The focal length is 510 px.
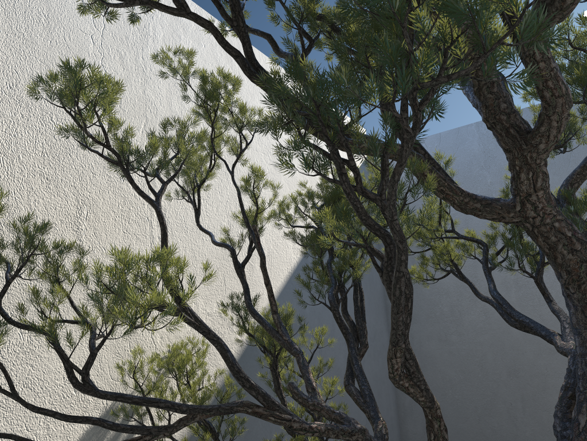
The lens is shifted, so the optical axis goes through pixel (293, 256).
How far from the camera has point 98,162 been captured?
2191mm

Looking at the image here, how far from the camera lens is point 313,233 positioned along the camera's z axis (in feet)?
6.72

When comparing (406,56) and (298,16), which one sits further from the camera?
(298,16)

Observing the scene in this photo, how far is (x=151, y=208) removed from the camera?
241 centimetres

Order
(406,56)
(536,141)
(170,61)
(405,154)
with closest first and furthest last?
(406,56) < (405,154) < (536,141) < (170,61)

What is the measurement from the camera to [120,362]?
212cm

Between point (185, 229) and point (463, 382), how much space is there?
282 cm

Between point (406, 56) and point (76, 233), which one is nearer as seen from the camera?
point (406, 56)

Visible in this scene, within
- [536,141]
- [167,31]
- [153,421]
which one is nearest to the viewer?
[536,141]

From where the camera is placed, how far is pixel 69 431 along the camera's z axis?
6.17 feet

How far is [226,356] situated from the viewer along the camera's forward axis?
1396 mm

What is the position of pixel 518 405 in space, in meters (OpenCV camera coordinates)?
(1.77, 1.16, 3.98)

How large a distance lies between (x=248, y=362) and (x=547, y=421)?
2.50m

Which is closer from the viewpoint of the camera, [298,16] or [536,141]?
[536,141]

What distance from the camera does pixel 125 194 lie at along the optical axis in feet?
7.51

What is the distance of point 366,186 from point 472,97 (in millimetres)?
864

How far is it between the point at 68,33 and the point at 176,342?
144cm

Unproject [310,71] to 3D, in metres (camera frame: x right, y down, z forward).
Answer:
(0.04, -0.43, 1.17)

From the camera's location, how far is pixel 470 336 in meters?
4.22

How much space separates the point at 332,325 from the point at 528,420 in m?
1.73

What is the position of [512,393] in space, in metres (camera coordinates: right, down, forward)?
(1.73, 1.07, 4.01)

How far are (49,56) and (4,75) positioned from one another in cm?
24

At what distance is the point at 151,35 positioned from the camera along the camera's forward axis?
8.54 ft
